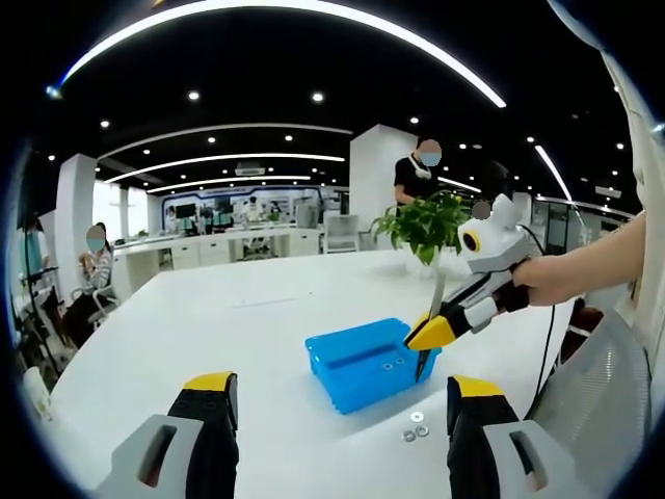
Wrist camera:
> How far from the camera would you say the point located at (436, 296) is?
0.22 m.
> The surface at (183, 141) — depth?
The depth is 2.87 m.
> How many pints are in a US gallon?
There are eight pints in a US gallon.
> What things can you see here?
Blue bin, metal rings, grippers, potted plant, table, chairs, people, ceiling lights.
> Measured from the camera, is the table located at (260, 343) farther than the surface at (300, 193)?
No
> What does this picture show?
A hand holding a gripper device reaches into a blue bin on a white table in a large office, with people in the background.
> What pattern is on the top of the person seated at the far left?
It has stripes.
